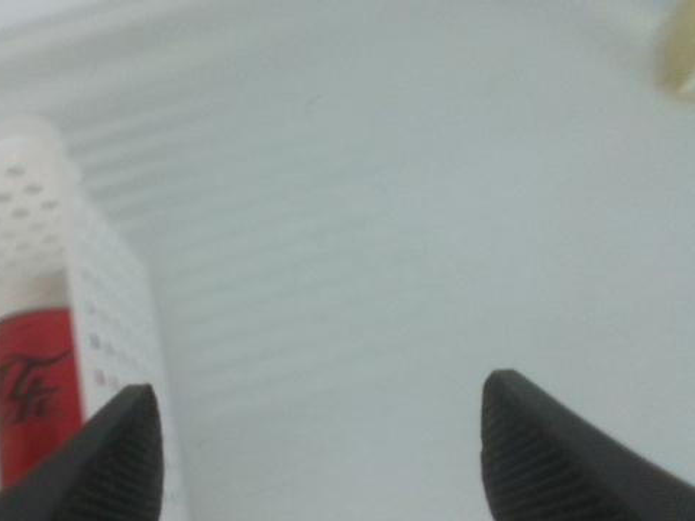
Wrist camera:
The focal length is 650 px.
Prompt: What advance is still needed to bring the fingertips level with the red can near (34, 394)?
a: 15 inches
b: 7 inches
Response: b

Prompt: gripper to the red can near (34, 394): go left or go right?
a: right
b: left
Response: b

